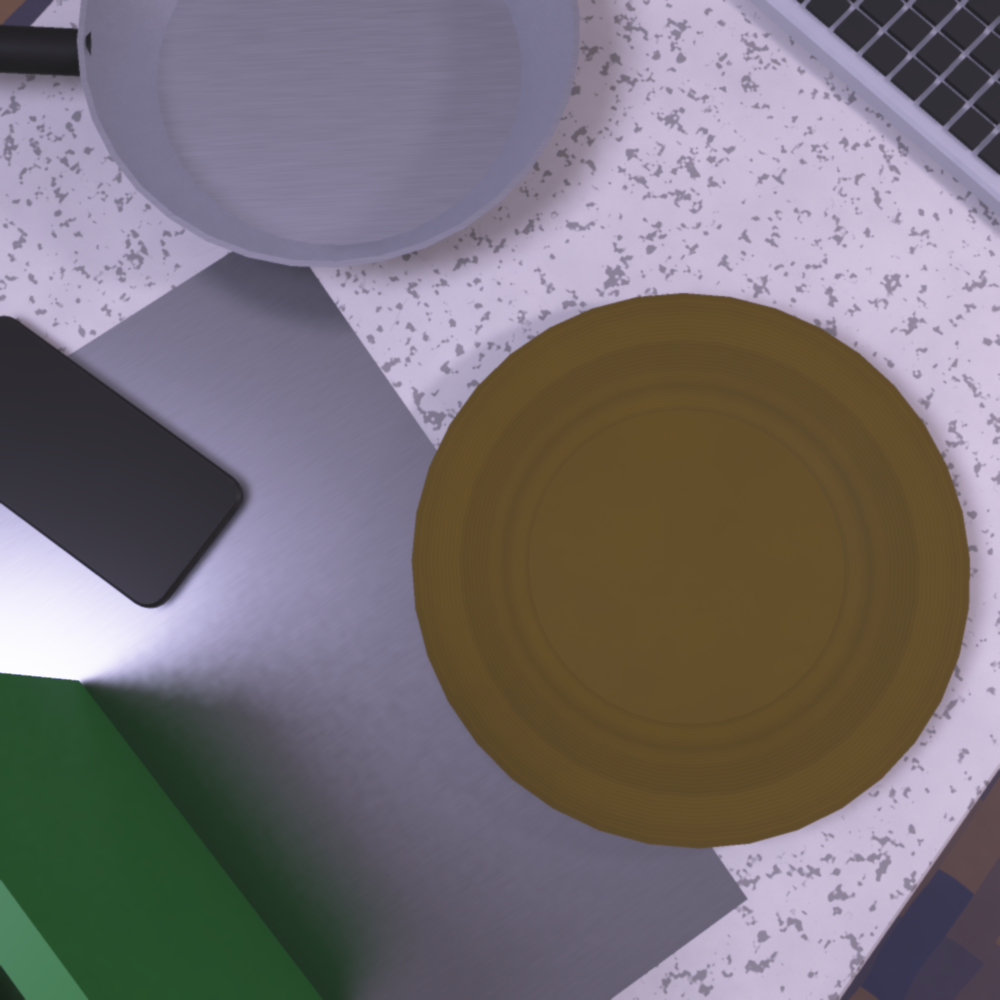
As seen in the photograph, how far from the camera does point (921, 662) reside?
57.9 cm

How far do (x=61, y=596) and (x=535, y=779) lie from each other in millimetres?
240

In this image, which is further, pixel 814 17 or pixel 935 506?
pixel 814 17

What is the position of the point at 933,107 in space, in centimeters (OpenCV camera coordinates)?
(21.5, -19.5, 62.5)

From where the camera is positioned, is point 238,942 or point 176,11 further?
point 176,11

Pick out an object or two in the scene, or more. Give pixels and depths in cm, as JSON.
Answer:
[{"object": "plate", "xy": [691, 570], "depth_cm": 59.7}]

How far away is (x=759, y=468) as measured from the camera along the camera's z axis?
60.6cm

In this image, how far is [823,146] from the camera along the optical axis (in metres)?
0.64

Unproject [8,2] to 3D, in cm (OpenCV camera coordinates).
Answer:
(-62.3, -63.1, 159.7)

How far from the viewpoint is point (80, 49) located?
59.9 cm

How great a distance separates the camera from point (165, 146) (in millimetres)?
629

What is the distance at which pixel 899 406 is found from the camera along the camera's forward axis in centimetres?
59.7

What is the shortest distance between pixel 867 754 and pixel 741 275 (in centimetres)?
23.9

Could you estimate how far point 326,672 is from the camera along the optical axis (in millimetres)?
593

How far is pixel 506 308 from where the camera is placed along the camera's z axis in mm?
624

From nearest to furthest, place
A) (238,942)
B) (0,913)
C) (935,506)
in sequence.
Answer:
(0,913) < (238,942) < (935,506)

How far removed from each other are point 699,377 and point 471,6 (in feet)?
0.75

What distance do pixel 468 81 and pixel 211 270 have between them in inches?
6.37
